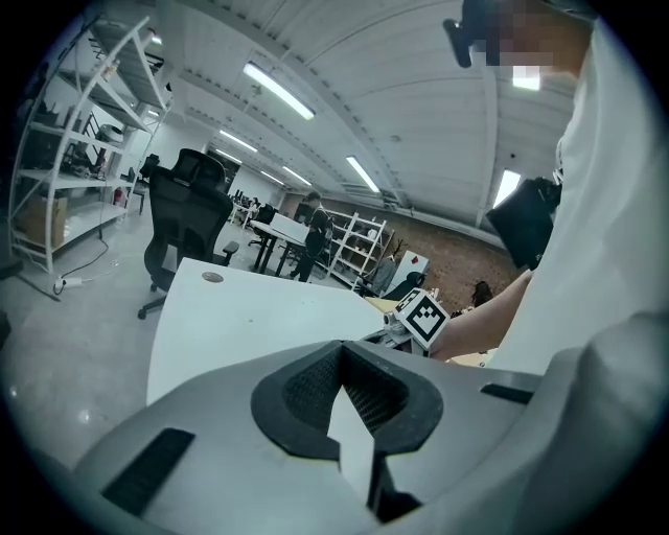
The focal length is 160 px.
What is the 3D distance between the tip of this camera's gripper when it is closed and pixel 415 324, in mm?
151

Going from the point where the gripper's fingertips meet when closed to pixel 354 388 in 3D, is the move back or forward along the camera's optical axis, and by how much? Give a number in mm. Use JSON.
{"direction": "back", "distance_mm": 20}

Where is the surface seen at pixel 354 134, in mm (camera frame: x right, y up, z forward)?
(275, 2137, 2131)

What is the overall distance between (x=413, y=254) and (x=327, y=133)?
310.7 cm

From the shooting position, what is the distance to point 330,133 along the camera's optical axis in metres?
2.564

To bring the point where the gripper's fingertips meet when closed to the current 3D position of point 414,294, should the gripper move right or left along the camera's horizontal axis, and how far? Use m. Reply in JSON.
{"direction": "right", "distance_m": 0.124}

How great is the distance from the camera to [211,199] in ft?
1.962

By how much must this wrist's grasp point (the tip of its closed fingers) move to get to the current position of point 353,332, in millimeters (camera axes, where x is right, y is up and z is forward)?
(40, -149, 340)

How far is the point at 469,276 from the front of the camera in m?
2.915

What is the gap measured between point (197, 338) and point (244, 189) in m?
6.337

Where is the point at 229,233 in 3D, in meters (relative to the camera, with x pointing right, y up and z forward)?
(-2.897, 0.853, 3.705)

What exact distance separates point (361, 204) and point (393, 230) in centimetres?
152.2

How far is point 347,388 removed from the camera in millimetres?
97

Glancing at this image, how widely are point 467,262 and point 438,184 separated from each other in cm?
185.8

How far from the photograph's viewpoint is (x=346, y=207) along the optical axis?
541.7cm

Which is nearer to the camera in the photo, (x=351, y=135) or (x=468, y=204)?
(x=351, y=135)

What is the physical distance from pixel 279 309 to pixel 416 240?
13.622 ft

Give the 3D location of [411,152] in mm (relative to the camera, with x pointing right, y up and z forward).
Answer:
(1227, 1902, 2174)

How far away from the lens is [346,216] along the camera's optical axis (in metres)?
4.678

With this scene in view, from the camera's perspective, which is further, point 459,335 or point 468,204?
point 468,204

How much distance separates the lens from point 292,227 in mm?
2258

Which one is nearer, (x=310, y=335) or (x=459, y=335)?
(x=459, y=335)

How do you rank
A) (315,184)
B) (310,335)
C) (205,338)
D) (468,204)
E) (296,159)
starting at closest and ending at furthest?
(205,338) < (310,335) < (468,204) < (296,159) < (315,184)

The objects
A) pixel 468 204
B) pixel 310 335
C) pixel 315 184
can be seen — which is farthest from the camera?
pixel 315 184

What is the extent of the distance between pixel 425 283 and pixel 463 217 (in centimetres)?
185.6

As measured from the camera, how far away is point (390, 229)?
4304 millimetres

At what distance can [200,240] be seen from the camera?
685 mm
